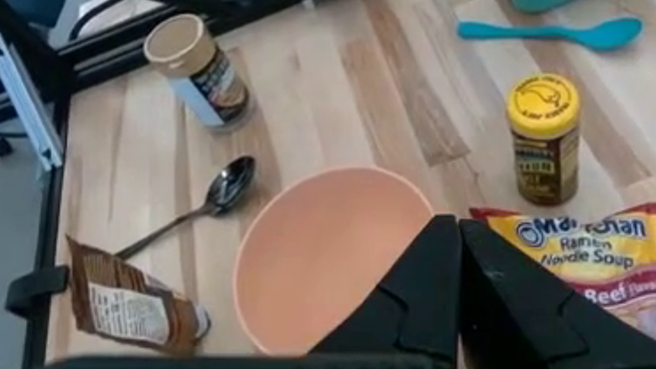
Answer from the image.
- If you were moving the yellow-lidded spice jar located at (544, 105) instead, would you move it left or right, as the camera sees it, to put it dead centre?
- Left.
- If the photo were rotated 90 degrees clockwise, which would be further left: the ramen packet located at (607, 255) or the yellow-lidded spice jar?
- The ramen packet.
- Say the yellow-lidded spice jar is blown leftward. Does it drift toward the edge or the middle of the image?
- The middle.
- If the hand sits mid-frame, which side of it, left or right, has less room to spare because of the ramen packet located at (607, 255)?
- Right.
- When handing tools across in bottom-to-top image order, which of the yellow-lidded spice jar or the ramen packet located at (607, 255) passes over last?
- The yellow-lidded spice jar.
